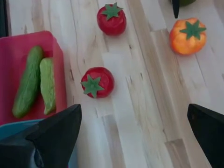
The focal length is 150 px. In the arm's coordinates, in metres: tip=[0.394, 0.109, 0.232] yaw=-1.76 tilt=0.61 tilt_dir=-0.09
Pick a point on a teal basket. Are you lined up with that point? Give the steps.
Teal basket: pixel (6, 130)
Spot straight below the gripper: (133, 121)
Error right in the picture: about -0.235 m
Error up in the picture: about -0.018 m
Picture right, in the arm's axes = (cos(yaw), sin(yaw)) = (cos(-1.76), sin(-1.76)) = (-0.188, -0.982)
Picture up, in the arm's axes = (-sin(yaw), cos(yaw)) = (0.982, -0.188)
Move = error right * picture right + error up * picture up = -0.235 * (-0.188, -0.982) + (-0.018) * (0.982, -0.188) = (0.027, 0.234) m
Target = tip + move = (0.394, 0.109) + (0.027, 0.234) = (0.421, 0.343) m
Length of the move = sqrt(0.027^2 + 0.234^2) = 0.236 m
Lined up (within 0.02 m)? 0.236 >= 0.02, so no
